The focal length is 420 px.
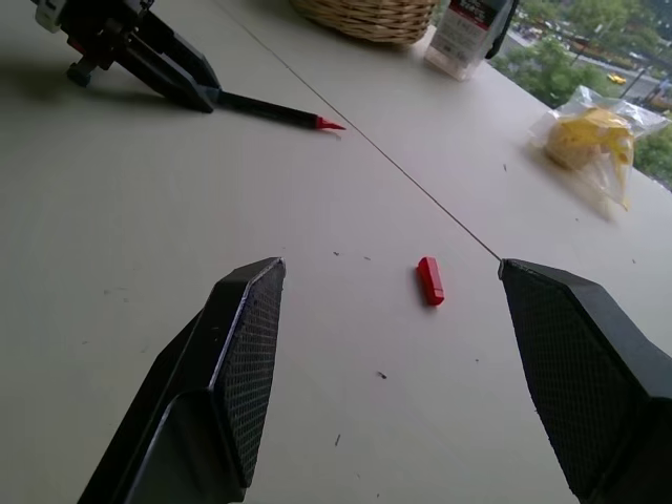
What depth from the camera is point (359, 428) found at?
16.7 centimetres

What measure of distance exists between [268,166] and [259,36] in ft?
0.674

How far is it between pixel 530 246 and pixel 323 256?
170mm

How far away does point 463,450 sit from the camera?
0.575 feet

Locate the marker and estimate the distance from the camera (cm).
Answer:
[275,113], 30.4 cm

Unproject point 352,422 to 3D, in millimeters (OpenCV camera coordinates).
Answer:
(8, 70, 168)

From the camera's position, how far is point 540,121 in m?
0.443

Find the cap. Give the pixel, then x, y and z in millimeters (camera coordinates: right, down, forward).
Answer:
(431,281), at (56, 18, 235)

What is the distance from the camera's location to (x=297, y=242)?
22.9 cm

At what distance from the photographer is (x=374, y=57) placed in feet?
1.504

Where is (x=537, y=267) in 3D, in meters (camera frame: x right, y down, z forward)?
(0.046, 0.004, 0.092)

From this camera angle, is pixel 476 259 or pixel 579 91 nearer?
pixel 476 259

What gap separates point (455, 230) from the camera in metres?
0.287

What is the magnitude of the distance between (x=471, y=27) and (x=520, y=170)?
0.190 meters

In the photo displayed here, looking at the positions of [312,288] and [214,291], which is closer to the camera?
[214,291]

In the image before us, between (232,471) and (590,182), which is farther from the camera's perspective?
(590,182)

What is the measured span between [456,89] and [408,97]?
9.7 cm

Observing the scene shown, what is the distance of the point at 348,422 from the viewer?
6.59 inches

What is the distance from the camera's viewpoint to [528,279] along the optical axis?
89 millimetres
